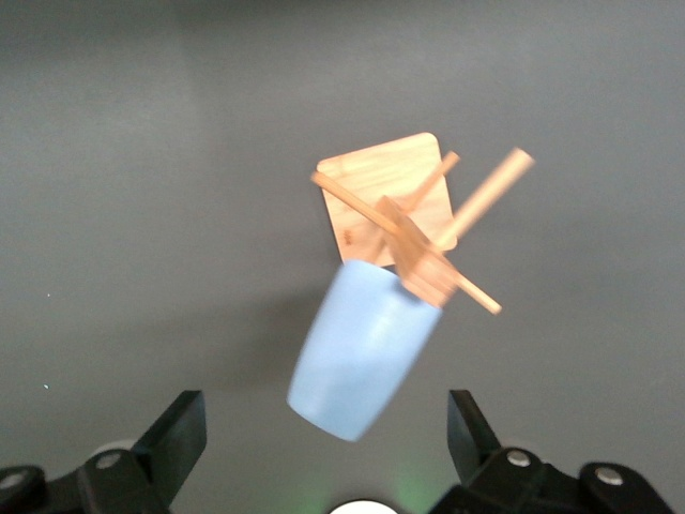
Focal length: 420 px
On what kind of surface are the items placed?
The items are on a plain grey surface.
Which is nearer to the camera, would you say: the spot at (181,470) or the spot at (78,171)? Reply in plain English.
The spot at (181,470) sits closer.
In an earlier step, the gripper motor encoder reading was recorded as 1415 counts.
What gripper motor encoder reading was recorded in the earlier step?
The recorded gripper motor encoder reading was 1415 counts.
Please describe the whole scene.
A light blue, cup-shaped object appears near the centre, with wooden sticks or utensils crossing at its upper end and a square wooden piece with rounded corners behind them. The background is plain and mostly empty, and the image is slightly blurred. Black gripper parts are visible at the lower left and lower right.
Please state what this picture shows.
The picture shows a light blue, cup-like container with several wooden utensils and a square wooden piece at its open end, viewed from above between two black gripper fingers.
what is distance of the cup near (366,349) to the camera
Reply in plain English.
Roughly 26.0cm.
